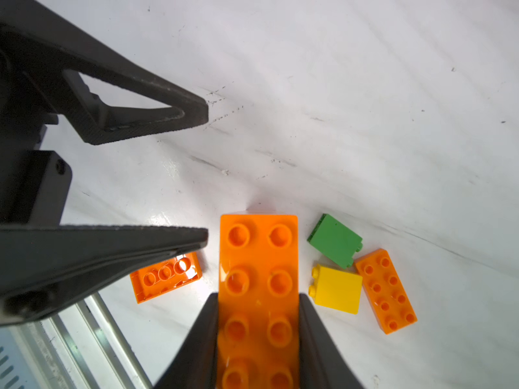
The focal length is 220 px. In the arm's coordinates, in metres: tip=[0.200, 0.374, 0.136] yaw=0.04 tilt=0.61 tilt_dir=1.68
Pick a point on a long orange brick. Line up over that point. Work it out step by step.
Long orange brick: at (258, 255)
Going straight down, the gripper lands at: (258, 310)
Gap right in the picture ≈ 0.000 m
Gap up in the picture ≈ 0.024 m
Picture right, in the arm's axes = (cos(yaw), sin(yaw)) = (cos(0.04), sin(0.04)) = (0.999, 0.040)
Picture up, in the arm's axes = (-sin(yaw), cos(yaw)) = (-0.040, 0.999)
Move = gap right × picture right + gap up × picture up = 0.000 × (0.999, 0.040) + 0.024 × (-0.040, 0.999) = (-0.001, 0.024) m
New position = tip + move = (0.200, 0.374) + (-0.001, 0.024) = (0.199, 0.398) m
Length of the move = √((-0.001)² + 0.024²) = 0.024 m
Lined up to begin with (within 0.02 m)? 0.024 ≥ 0.02, so no
